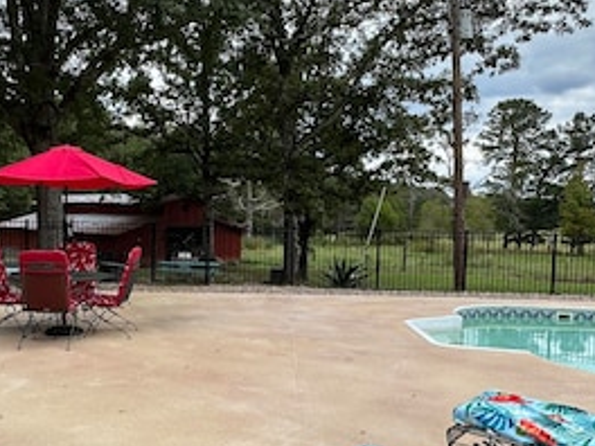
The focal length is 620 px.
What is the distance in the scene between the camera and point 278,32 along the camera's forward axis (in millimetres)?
16560

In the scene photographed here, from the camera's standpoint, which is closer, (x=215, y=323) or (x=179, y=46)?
(x=215, y=323)

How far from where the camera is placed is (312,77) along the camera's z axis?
53.2 ft

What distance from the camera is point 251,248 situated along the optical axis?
107ft

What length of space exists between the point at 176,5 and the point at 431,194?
1302 inches

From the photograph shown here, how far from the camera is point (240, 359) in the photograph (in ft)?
19.8

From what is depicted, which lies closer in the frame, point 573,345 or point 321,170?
point 573,345

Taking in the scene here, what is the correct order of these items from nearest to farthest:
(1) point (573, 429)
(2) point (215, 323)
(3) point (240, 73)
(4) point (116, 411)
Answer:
1. (1) point (573, 429)
2. (4) point (116, 411)
3. (2) point (215, 323)
4. (3) point (240, 73)

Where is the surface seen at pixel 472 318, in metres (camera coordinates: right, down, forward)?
(2.68, 1.53, 10.10)

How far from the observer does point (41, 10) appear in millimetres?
11332

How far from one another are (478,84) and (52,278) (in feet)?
41.7

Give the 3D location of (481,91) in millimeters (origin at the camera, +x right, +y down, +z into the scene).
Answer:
(4452, -3249, 16269)

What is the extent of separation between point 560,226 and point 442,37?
712 inches

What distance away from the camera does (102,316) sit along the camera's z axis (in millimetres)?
8299

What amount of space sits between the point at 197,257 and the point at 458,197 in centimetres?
1059

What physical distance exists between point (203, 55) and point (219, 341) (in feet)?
30.8

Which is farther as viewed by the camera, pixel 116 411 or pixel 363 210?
pixel 363 210

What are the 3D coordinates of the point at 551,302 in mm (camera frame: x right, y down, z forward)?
(4289, 1410, 11253)

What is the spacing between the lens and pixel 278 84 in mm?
15483

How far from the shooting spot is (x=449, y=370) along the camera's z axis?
19.3 feet

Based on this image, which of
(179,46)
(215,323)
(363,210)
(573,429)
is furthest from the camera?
(363,210)

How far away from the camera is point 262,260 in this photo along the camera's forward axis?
2738 centimetres

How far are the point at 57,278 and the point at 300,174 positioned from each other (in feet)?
33.4
